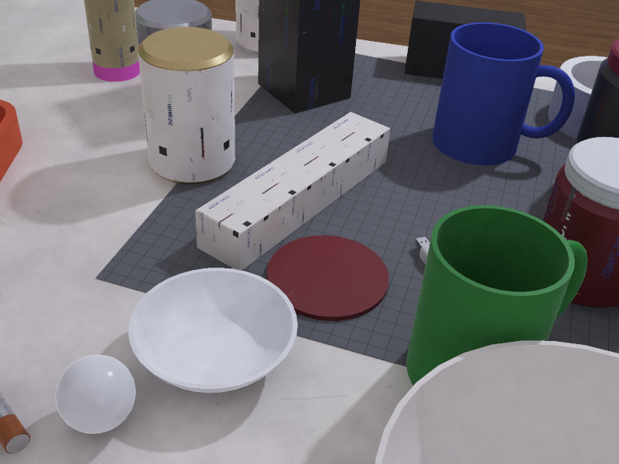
Please report the distance between the lens and the ball at (95, 394).
About 39.4 centimetres.
Find out if the mug at (494, 263) is farther than 110 centimetres from the camera
No.
Of the coaster at (329, 277) and the spot at (255, 0), which has the smaller depth?
The coaster at (329, 277).
The spot at (240, 414) closer than 60 centimetres to the lens?
Yes.
